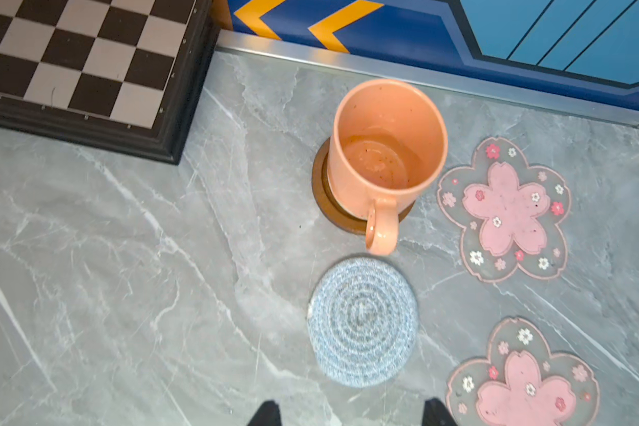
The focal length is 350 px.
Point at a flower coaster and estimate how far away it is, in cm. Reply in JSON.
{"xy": [504, 197], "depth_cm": 37.5}
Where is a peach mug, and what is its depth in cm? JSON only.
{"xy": [388, 144], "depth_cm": 34.0}
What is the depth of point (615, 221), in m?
0.39
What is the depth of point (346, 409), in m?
0.30
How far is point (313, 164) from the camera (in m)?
0.35
